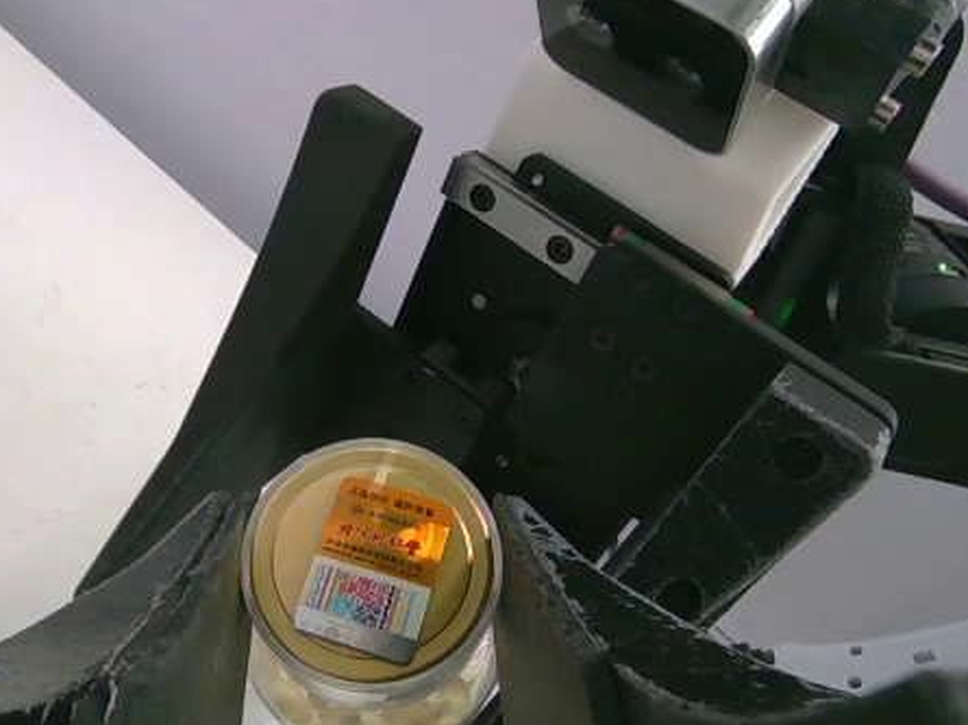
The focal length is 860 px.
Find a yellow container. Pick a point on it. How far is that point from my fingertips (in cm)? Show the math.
Where the fingertips would meet: pixel (375, 515), depth ≈ 14.9 cm
Yellow container: pixel (370, 543), depth ≈ 12.9 cm
Forward = object depth - fingertip depth = 12.9 - 14.9 = -2.0 cm
Right of the fingertips ≈ -0.1 cm
Down from the fingertips ≈ 0.2 cm
Distance = √(forward² + right² + down²) = √((-2.0)² + (-0.1)² + 0.2²) = 2.0 cm
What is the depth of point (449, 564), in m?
0.128
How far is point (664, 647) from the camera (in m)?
0.081
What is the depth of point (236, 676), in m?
0.124
